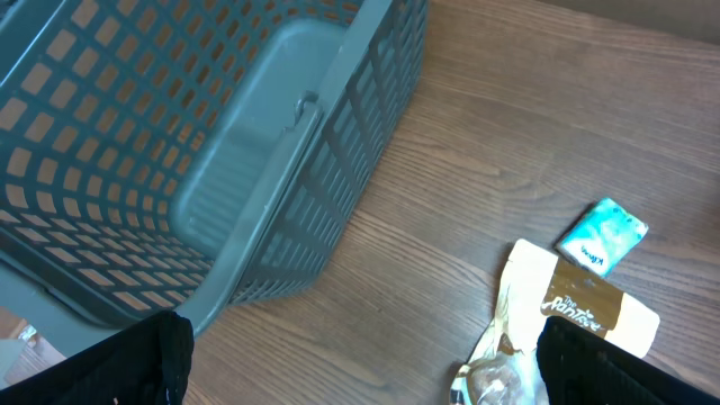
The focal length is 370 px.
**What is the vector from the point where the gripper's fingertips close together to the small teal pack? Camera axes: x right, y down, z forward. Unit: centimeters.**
(25.9, -0.5, 28.2)

